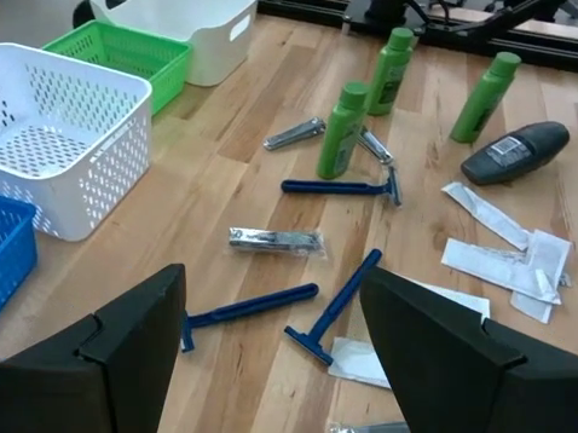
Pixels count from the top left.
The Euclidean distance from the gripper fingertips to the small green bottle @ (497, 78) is 16.5 in.
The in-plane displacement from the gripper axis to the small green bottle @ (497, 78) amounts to 10.0 in right and 2.3 in up.
